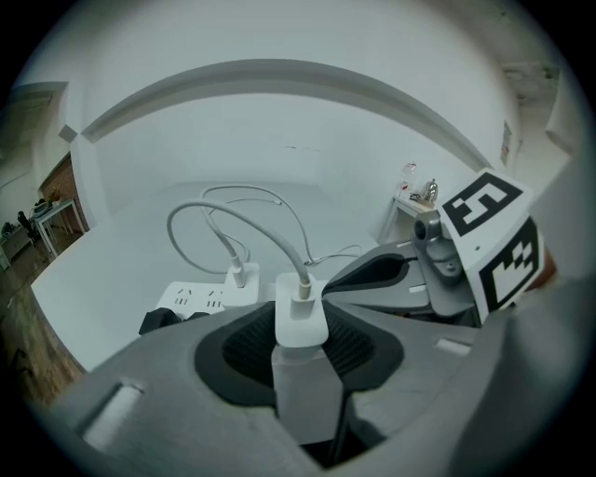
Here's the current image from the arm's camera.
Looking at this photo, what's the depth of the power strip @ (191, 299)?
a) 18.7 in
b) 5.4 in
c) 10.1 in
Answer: b
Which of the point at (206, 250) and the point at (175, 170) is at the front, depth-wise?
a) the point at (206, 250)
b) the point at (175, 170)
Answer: a
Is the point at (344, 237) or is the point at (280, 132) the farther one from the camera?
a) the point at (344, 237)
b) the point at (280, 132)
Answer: b
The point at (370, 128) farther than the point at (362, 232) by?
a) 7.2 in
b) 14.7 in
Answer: b
